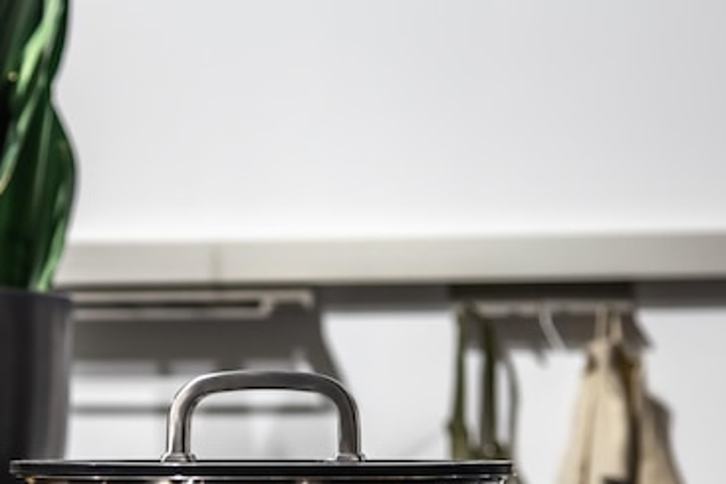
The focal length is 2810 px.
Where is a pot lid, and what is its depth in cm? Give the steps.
Position in the image: (272, 471)
Endpoints: (14, 463), (510, 463)
Size in the image = 510 - 14 = 496 px
Physical size ~ 24.6 cm
Depth = focal length * physical size / size in the image = 2810 * 24.6 / 496 = 139.4 cm
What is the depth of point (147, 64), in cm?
311.7
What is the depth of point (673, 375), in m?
3.017
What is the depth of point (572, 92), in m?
3.039
